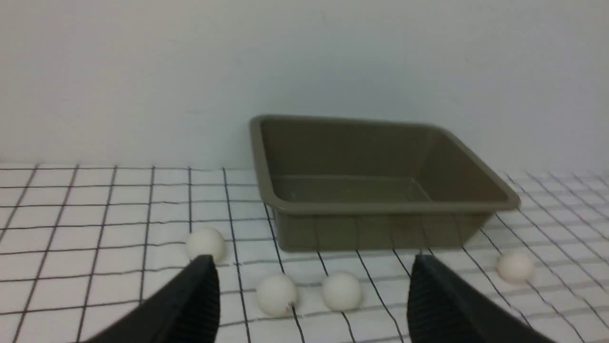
Tell me the width of the ball @ (341, 288) in the real world. 4.0 centimeters
